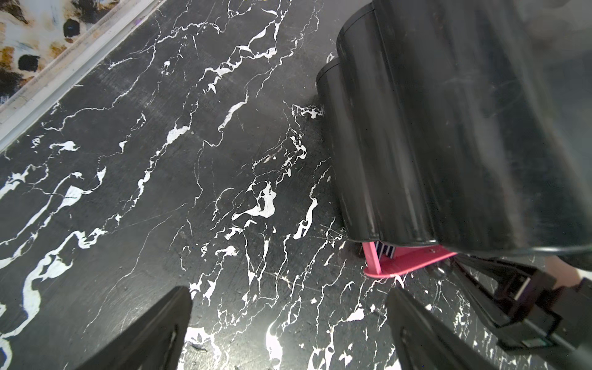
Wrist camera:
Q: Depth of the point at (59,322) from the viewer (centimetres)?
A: ~17.8 centimetres
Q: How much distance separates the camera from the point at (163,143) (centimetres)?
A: ~22.7 centimetres
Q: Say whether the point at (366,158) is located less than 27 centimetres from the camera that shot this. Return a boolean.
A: true
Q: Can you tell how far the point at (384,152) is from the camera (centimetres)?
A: ~16.7 centimetres
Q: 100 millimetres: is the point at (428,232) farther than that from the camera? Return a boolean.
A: true
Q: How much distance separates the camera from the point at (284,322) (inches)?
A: ~8.6 inches
